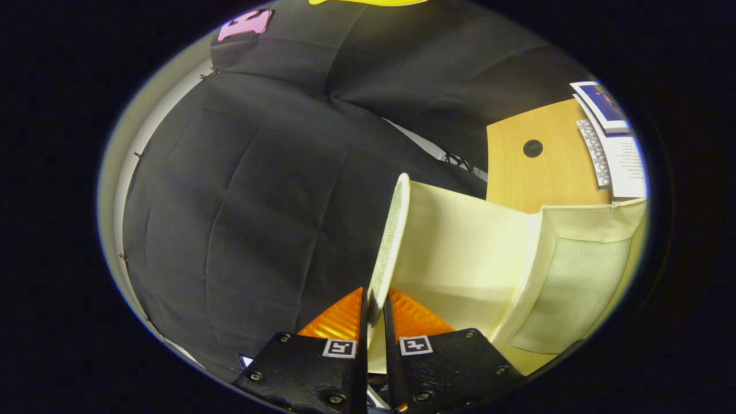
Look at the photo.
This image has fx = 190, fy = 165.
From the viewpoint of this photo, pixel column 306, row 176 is 0.523 m away.
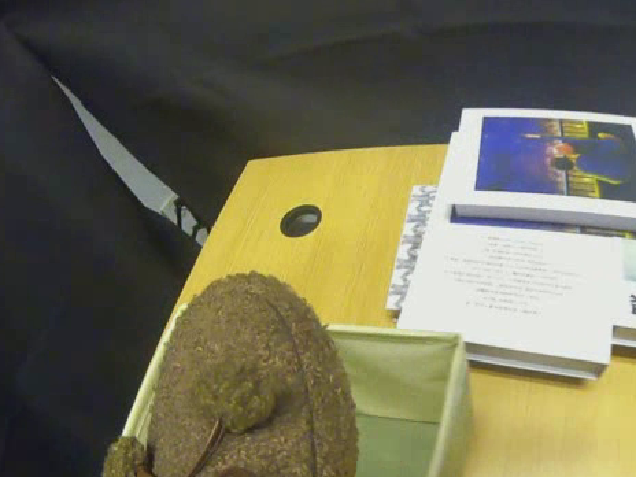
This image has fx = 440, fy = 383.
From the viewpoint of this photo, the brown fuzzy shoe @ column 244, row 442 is 0.106 m away.
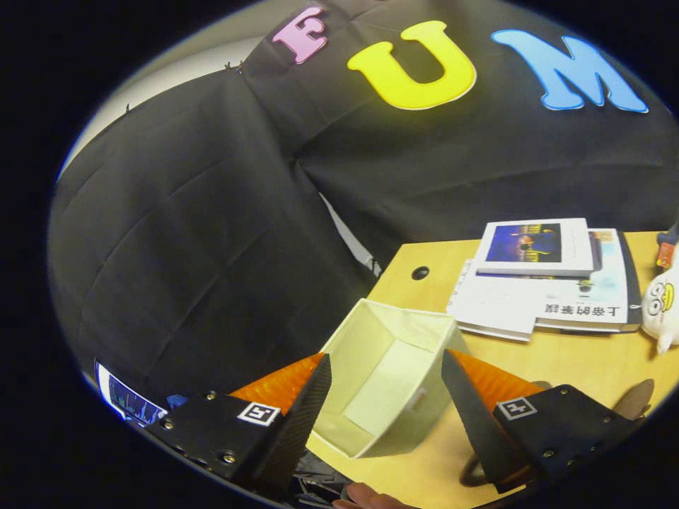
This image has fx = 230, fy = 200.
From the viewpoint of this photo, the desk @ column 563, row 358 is 0.188 m away.
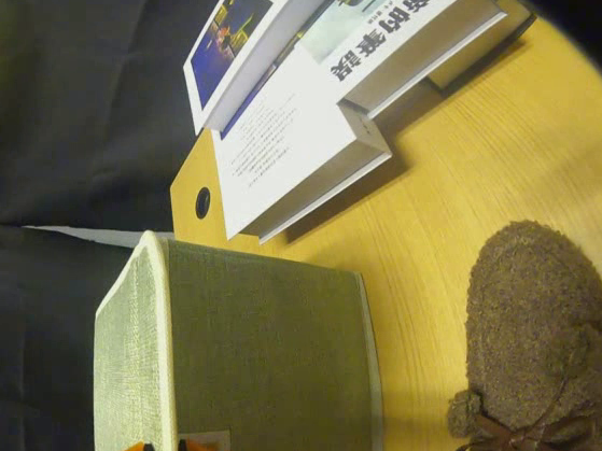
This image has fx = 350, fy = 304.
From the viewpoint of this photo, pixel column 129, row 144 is 0.586 m away.
